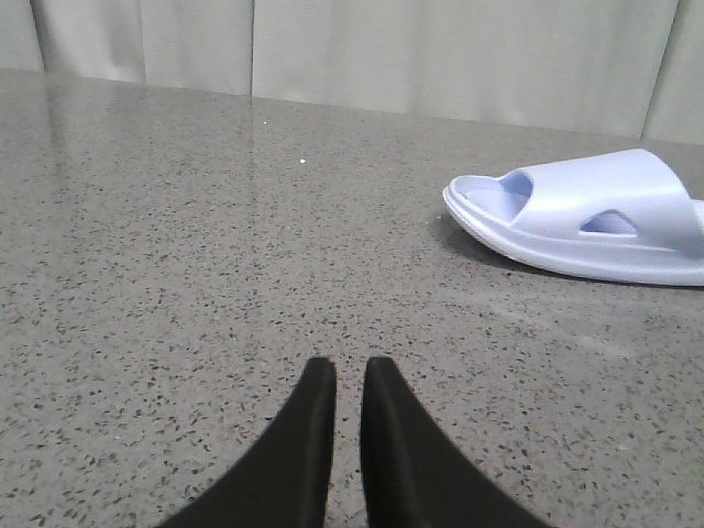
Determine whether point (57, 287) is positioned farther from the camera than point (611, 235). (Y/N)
N
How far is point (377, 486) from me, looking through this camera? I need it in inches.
3.4 inches
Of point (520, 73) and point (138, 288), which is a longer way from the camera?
point (520, 73)
